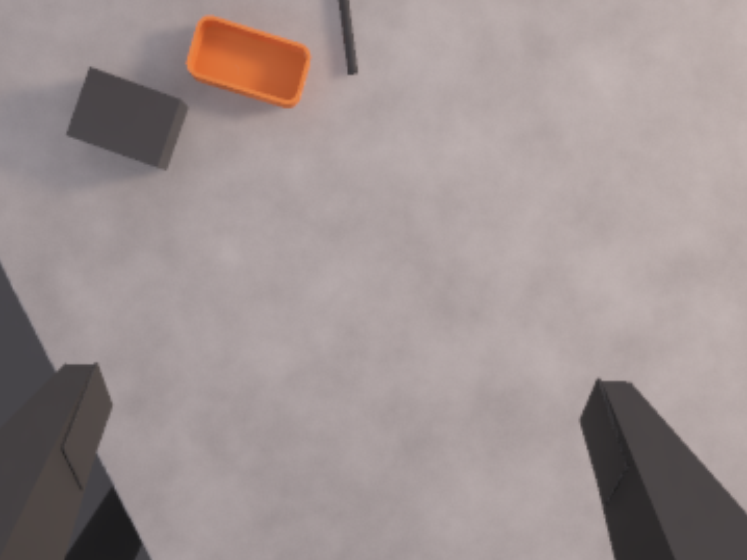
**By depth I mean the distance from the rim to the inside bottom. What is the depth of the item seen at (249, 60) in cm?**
1.4

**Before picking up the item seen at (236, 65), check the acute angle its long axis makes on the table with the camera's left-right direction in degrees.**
16

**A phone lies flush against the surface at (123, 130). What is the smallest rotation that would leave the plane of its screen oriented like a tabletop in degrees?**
0

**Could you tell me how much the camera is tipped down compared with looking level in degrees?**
81

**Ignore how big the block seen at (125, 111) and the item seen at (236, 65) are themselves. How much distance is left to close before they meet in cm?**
1.7

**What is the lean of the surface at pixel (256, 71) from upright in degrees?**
90

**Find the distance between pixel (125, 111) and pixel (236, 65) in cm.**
7.3

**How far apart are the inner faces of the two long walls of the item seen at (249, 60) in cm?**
3.2

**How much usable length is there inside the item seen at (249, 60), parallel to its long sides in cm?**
6.4

